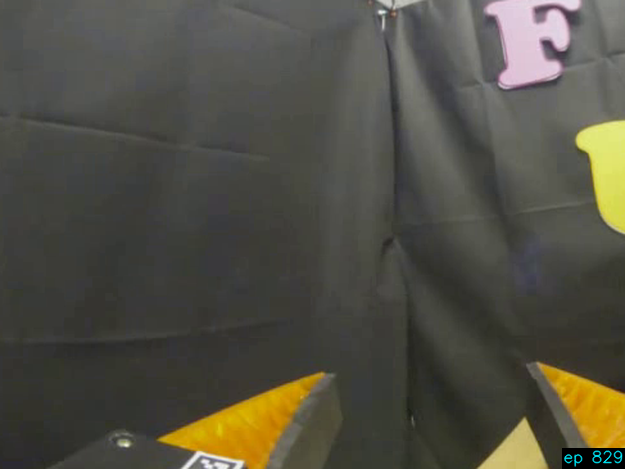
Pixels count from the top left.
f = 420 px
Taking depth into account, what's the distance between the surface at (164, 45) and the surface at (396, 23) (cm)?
81.0
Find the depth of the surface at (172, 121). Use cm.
72.0
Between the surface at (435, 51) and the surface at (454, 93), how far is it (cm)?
17.9
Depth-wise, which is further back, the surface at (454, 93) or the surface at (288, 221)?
surface at (454, 93)
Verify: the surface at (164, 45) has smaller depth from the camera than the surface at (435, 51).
Yep
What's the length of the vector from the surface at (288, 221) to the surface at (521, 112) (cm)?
65.4
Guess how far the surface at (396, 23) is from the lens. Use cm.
115.1
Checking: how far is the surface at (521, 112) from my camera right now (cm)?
89.0
